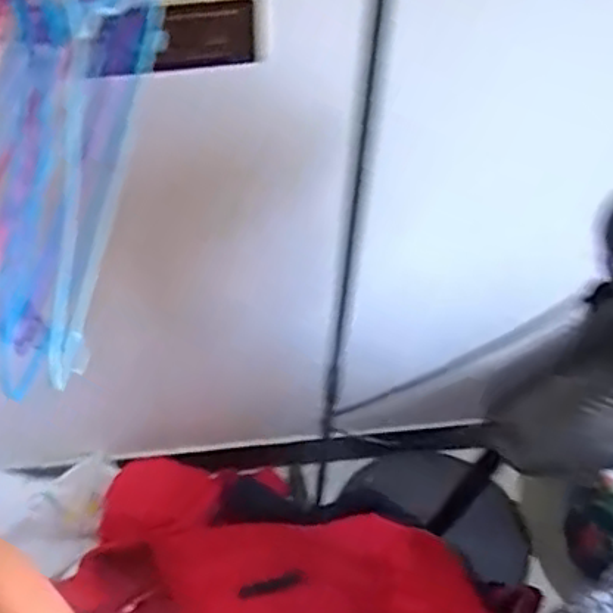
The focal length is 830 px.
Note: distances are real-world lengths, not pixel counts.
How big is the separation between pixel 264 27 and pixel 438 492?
3.358 ft

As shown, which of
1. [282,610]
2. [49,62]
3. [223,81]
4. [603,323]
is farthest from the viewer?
[282,610]

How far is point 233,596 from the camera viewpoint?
132.0 cm

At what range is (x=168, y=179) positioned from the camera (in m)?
0.993

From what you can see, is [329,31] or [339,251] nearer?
[329,31]

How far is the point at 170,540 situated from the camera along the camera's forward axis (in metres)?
1.360

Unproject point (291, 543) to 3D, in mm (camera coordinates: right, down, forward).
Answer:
(-26, 382, 1307)

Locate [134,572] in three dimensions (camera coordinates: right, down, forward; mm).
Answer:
(-293, 453, 1356)

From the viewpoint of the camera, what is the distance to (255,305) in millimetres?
1032

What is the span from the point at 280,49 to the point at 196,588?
0.890m

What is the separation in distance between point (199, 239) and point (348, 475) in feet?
2.465

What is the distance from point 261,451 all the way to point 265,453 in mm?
17

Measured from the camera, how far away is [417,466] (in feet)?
5.184

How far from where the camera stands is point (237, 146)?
934mm

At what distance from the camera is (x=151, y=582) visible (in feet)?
4.427

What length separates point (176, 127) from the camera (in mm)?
953

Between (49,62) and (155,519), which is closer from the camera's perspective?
(49,62)

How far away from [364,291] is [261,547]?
528mm

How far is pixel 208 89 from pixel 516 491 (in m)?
0.997

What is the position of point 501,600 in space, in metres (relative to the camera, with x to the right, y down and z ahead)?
(0.293, 0.446, 1.244)

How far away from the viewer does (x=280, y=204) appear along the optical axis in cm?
95.0

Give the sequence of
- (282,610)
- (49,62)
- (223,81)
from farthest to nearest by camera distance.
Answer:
(282,610) → (223,81) → (49,62)
